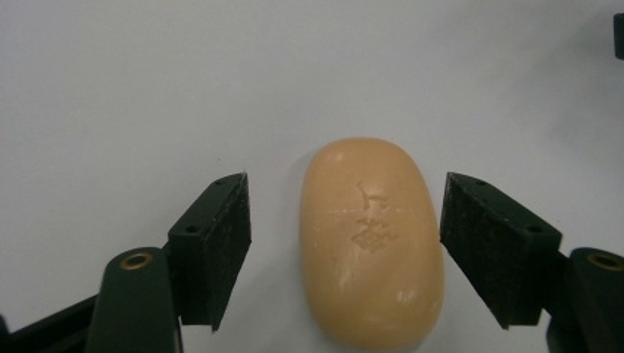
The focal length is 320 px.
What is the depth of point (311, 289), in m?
0.120
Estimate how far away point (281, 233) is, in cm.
14.9
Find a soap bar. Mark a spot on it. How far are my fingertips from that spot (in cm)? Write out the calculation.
Where the fingertips would meet: pixel (339, 197), depth ≈ 11.4 cm
Soap bar: pixel (373, 243), depth ≈ 12.1 cm
Ahead = object depth - fingertip depth = 12.1 - 11.4 = 0.7 cm
Right of the fingertips ≈ 1.3 cm
Down from the fingertips ≈ 1.8 cm
Total distance = √(ahead² + right² + down²) = √(0.7² + 1.3² + 1.8²) = 2.3 cm
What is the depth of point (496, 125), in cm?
18.0
